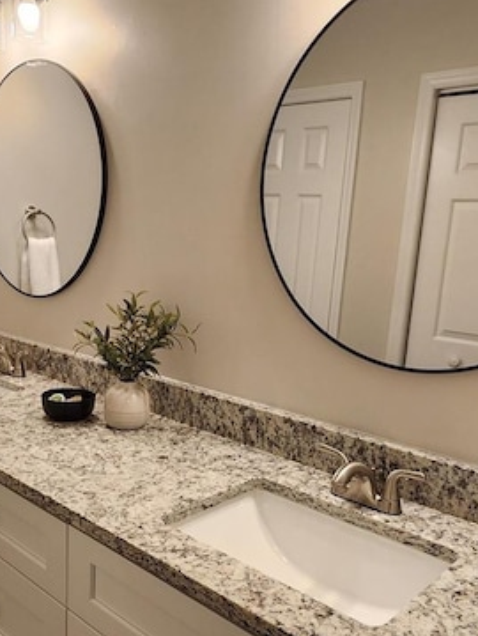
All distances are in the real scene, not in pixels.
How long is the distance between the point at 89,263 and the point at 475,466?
1.25m

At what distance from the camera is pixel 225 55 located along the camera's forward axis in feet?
5.10

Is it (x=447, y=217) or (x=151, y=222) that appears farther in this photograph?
(x=151, y=222)

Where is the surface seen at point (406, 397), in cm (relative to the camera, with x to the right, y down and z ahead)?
(33, 17, 131)

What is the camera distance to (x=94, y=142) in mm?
1875

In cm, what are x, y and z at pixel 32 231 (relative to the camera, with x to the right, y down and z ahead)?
(-71, -29, 211)

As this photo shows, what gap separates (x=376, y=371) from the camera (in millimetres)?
1351

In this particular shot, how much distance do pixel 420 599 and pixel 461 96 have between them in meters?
0.87

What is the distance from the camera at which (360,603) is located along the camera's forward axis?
114cm

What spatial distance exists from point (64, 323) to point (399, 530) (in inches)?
51.1

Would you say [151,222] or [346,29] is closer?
[346,29]

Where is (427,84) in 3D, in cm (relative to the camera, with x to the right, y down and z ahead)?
(35, -43, 125)

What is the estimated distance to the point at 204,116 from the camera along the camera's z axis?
161cm

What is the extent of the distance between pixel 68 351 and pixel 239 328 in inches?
28.4

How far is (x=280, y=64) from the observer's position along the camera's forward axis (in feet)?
4.80

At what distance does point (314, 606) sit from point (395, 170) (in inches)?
32.8

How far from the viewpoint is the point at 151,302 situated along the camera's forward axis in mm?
1771

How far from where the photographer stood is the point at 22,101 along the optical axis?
82.9 inches

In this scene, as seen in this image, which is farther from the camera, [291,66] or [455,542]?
[291,66]

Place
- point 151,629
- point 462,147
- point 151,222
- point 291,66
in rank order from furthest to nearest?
point 151,222
point 291,66
point 462,147
point 151,629

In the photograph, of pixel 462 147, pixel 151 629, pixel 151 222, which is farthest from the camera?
pixel 151 222

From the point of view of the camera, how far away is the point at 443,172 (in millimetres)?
1236

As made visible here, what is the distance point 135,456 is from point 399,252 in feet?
2.37
